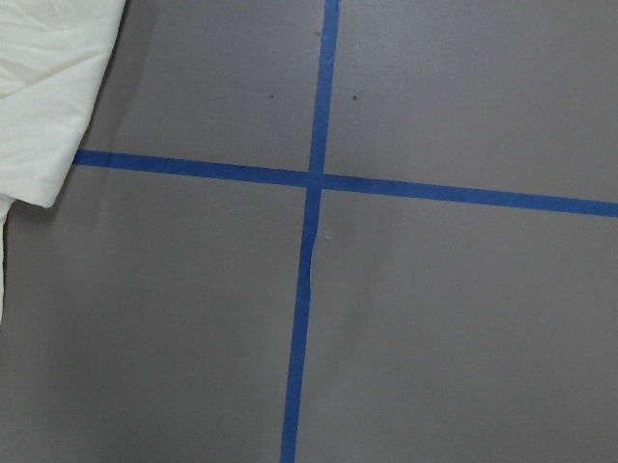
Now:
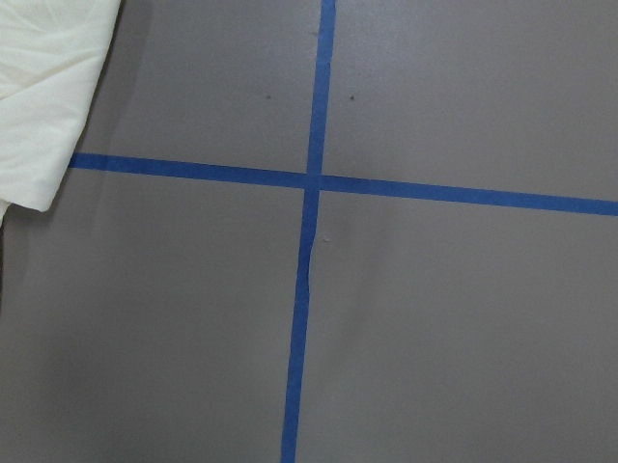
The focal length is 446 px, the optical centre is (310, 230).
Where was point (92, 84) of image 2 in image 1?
[97, 82]
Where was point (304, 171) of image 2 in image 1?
[306, 169]
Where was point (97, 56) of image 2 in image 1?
[102, 54]
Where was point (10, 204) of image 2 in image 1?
[14, 200]
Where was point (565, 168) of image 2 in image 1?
[566, 169]
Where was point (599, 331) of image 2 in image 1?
[599, 331]
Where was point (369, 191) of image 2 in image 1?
[371, 190]
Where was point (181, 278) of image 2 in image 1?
[183, 275]
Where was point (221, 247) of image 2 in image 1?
[223, 245]
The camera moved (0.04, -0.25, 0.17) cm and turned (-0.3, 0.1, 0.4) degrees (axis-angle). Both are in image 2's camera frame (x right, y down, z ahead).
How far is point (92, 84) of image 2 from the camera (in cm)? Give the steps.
Match in image 1: (97, 82)
Lens distortion: small
Without the rotation = (97, 82) rotated by (0.3, -0.1, -0.4) degrees = (95, 81)
Parallax in x = 95 - 92 = 3 px, too small to triangulate
Estimated depth ≈ 27.0 cm
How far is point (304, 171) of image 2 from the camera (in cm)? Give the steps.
Match in image 1: (306, 169)
Lens distortion: small
Without the rotation = (306, 169) rotated by (0.3, -0.1, -0.4) degrees = (305, 167)
Parallax in y = 167 - 171 = -4 px, too small to triangulate
Estimated depth ≈ 29.1 cm
